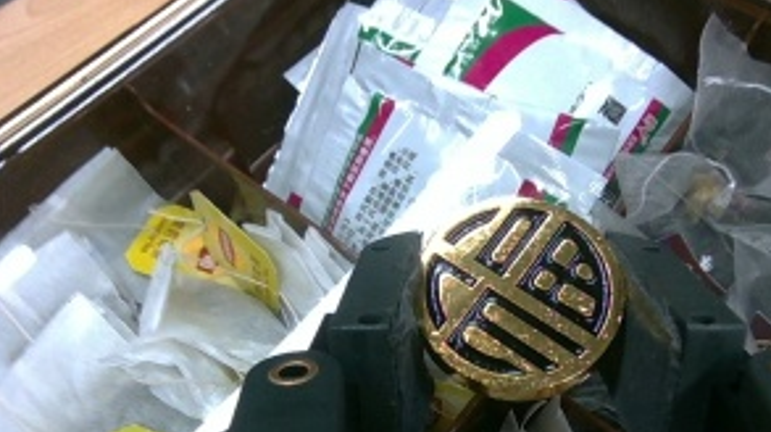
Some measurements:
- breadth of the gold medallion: 32 mm.
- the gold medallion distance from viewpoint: 93 mm.
